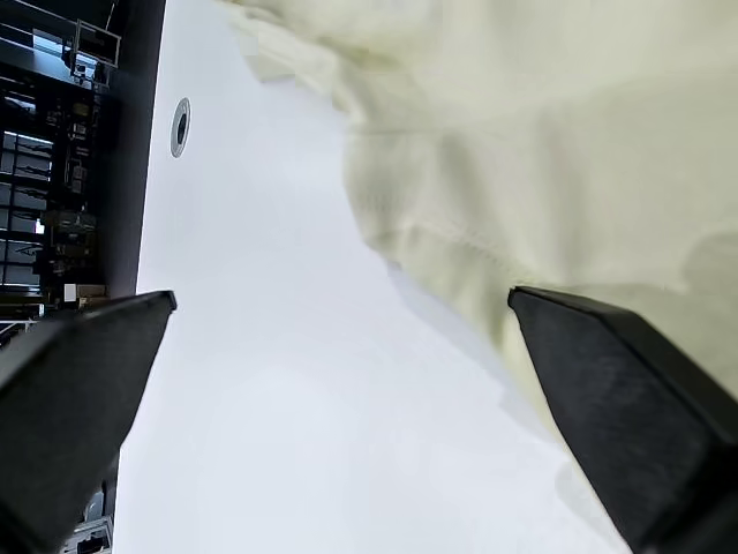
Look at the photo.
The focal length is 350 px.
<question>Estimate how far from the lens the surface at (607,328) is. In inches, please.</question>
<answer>~2.4 in</answer>
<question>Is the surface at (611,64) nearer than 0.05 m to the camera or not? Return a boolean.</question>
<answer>False</answer>
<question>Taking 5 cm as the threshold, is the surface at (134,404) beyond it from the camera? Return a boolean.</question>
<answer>True</answer>
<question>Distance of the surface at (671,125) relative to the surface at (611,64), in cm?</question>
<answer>~2.3 cm</answer>
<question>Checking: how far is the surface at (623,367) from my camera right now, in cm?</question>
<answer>~5.8 cm</answer>
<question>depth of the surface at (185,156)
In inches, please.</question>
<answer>~14.4 in</answer>
